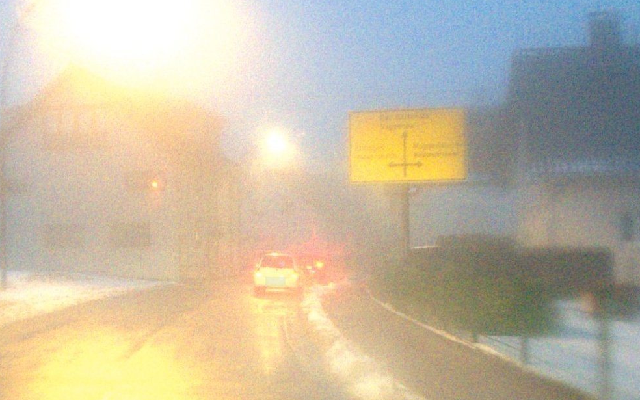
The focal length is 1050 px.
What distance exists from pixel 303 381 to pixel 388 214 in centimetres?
1384

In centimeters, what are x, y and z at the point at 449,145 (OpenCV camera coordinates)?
(303, -122, 2536)

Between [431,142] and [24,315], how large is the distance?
34.1 ft

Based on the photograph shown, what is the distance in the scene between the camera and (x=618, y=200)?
3618cm

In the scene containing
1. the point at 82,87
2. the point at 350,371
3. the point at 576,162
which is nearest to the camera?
the point at 350,371

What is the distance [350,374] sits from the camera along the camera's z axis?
12.7 metres

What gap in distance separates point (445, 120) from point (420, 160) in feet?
3.50

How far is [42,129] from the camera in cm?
5127

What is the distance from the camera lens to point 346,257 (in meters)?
25.5

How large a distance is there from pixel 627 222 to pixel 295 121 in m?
16.1

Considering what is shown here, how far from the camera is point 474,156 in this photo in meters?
25.3

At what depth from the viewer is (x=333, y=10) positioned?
83.2 feet

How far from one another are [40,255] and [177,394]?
42377 millimetres

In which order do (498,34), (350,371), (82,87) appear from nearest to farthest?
(350,371) → (498,34) → (82,87)

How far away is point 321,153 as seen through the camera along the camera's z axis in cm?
2565

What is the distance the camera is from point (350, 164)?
2567 centimetres

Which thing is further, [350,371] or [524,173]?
[524,173]

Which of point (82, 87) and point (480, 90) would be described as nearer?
point (480, 90)

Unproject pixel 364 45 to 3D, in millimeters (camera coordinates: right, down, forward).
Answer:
(1044, -3500, 25392)

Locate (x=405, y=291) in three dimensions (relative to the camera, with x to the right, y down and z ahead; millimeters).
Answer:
(2028, 2076, 25403)

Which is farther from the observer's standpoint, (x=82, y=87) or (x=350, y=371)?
(x=82, y=87)

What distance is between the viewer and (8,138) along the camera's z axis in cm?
5114

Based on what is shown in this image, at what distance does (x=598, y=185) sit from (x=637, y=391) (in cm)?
2808
